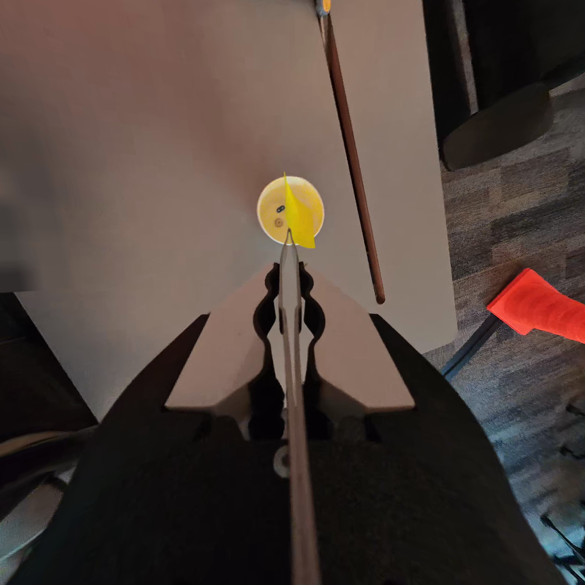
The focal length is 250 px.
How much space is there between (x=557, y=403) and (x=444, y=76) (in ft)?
7.52

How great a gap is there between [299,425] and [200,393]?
0.092 ft

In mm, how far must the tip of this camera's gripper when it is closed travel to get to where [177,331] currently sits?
367

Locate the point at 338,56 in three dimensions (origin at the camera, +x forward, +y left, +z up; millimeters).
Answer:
(392, -73, 377)

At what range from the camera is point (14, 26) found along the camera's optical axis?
0.32 m

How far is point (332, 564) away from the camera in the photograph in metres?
0.04

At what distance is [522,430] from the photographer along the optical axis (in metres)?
1.73

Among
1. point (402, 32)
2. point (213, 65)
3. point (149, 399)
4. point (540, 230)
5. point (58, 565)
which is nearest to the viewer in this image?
point (58, 565)

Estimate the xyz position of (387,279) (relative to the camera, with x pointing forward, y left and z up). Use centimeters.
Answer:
(50.0, -19.3, 2.6)

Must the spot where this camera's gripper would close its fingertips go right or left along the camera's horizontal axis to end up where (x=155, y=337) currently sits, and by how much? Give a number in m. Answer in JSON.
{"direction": "left", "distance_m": 0.244}

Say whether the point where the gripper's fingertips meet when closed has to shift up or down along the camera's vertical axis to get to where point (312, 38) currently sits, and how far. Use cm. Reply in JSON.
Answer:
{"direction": "up", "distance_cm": 37.8}

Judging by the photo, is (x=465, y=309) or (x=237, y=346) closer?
(x=237, y=346)

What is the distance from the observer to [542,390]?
65.91 inches

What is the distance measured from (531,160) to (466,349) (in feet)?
3.47

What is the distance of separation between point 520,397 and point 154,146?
2355 mm

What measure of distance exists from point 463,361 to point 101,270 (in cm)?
178.3

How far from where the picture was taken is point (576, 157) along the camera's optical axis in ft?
4.28

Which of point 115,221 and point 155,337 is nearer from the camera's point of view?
point 115,221

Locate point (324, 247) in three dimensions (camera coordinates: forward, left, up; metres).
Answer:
(0.460, -0.060, 0.084)

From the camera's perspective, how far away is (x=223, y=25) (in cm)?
35.6

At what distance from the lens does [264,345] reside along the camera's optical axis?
8.2cm

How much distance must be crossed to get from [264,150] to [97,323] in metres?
0.40

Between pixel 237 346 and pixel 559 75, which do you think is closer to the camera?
pixel 237 346

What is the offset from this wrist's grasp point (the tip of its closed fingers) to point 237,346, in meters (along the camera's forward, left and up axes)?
(-0.071, 0.017, -0.033)

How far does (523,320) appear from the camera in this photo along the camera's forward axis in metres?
1.31

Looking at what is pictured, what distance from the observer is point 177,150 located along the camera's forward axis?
38.0 centimetres

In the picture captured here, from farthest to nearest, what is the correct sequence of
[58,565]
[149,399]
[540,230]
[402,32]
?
[540,230]
[402,32]
[149,399]
[58,565]
